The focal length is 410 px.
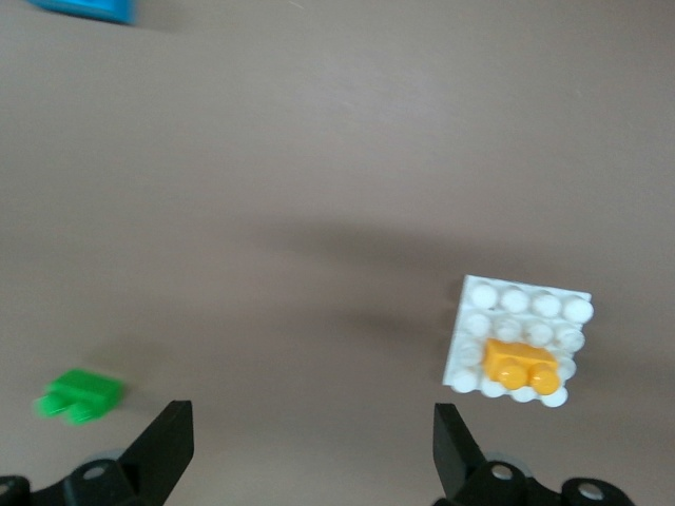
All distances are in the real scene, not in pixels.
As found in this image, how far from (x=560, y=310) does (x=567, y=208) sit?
10.4 centimetres

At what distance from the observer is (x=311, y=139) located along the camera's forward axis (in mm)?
406

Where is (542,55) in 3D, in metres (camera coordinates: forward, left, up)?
(0.372, -0.185, 0.186)

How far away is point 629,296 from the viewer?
0.418 m

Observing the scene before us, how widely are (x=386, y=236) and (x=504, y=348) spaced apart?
0.164 meters

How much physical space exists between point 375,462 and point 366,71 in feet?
1.428

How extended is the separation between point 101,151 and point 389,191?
30.4cm

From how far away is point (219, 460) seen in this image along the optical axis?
19.87 inches

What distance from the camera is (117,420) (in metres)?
0.502

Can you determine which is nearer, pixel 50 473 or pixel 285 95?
pixel 285 95

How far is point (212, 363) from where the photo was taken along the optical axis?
0.473 m

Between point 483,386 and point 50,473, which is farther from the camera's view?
point 50,473

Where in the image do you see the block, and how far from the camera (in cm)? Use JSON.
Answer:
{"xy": [520, 364], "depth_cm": 39.4}

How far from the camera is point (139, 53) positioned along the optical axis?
0.400 metres

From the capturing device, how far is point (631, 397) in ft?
1.455

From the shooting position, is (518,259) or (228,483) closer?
(518,259)

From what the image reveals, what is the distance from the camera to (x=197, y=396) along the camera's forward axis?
1.593ft

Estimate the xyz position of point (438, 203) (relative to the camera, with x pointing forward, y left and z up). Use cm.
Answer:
(41.2, -9.8, 5.4)

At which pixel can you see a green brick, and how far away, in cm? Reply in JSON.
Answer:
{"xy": [79, 392], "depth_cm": 45.7}
